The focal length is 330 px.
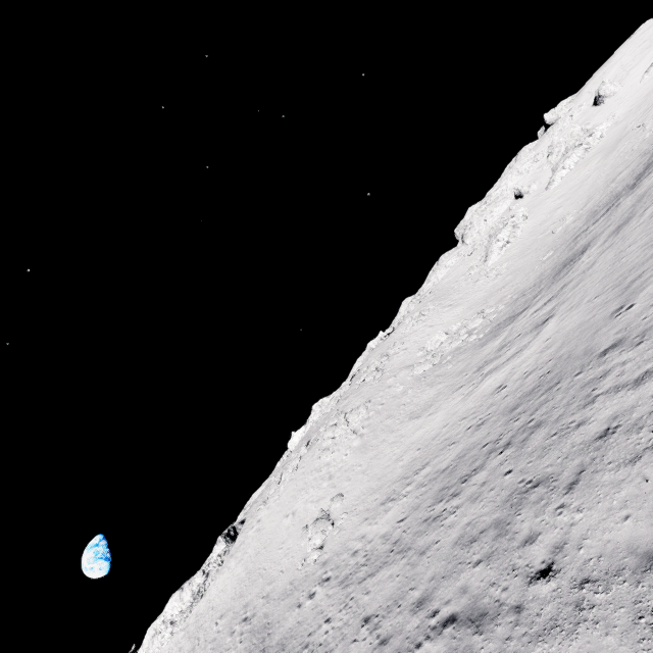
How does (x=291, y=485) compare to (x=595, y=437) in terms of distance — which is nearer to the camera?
(x=595, y=437)

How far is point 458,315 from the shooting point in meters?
38.8

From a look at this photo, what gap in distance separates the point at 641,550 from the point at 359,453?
2333cm

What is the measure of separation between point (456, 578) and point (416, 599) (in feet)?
6.07

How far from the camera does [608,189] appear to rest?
3353 cm

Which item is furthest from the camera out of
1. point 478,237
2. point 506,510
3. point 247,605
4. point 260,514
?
point 478,237

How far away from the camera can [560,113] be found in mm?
60875

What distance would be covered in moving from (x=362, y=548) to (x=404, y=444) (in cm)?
812

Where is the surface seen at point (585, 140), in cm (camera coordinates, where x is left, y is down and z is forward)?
(-3741, -2693, 4722)

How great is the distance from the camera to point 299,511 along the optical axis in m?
28.7

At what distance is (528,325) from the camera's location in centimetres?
2197

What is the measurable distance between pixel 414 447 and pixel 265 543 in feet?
58.3

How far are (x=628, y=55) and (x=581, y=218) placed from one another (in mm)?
45248

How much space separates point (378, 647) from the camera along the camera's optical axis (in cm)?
1034

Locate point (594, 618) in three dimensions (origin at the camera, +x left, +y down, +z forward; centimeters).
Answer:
(-479, 523, 584)

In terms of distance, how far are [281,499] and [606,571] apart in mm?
33186

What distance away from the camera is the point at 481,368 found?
23312 mm

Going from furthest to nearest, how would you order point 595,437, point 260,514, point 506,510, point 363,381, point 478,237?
point 478,237 → point 363,381 → point 260,514 → point 506,510 → point 595,437

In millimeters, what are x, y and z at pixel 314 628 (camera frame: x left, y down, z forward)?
(534, 13722, 14859)

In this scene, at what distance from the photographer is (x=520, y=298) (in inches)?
1139

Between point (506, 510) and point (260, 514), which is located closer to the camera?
point (506, 510)

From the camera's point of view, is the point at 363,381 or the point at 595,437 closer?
the point at 595,437

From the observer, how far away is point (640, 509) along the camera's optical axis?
21.9 ft
